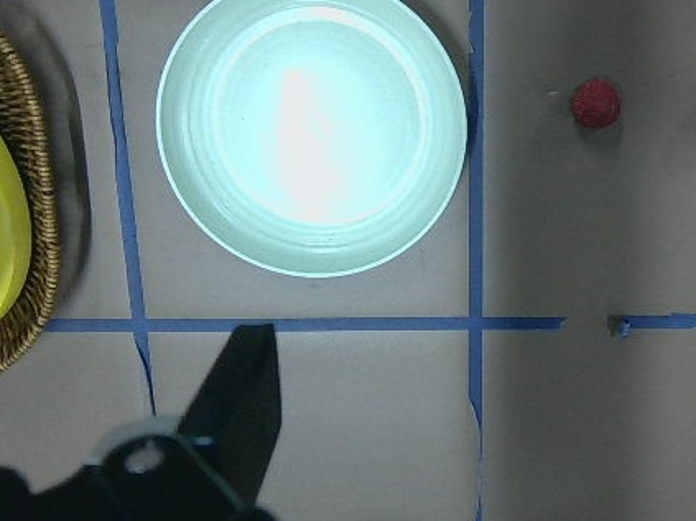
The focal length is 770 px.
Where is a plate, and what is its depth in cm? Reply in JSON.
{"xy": [313, 127], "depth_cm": 50.2}
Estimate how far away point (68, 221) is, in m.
0.524
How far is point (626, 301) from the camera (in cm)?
53.5
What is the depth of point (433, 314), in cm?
53.7
